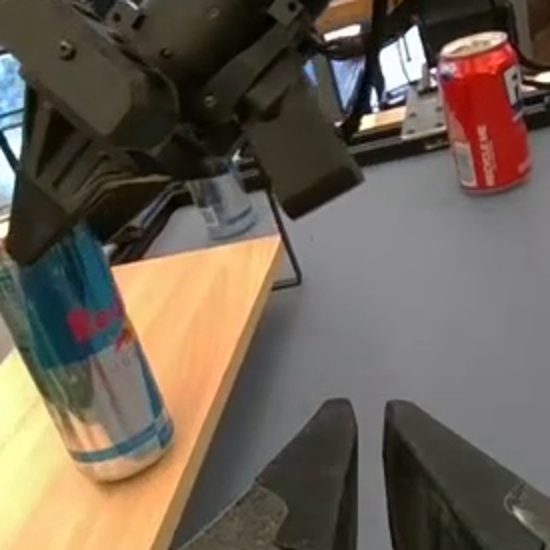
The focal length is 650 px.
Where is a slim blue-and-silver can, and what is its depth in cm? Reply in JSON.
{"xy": [89, 355], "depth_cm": 29.6}
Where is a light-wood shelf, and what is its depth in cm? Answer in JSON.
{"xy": [193, 387], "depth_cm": 37.9}
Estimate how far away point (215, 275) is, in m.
0.50
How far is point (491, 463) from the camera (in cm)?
8.0
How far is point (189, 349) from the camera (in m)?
0.42
